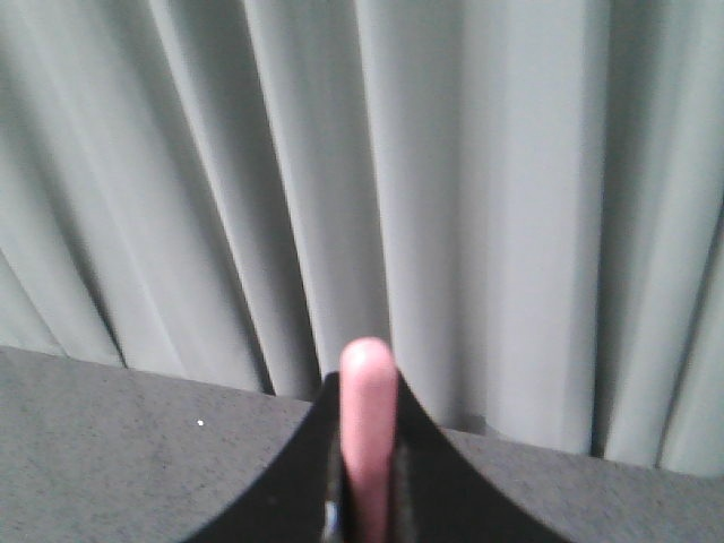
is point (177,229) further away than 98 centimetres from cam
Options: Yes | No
No
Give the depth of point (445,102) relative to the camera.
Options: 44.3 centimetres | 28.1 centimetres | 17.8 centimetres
44.3 centimetres
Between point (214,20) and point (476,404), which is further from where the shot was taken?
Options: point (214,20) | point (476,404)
point (476,404)
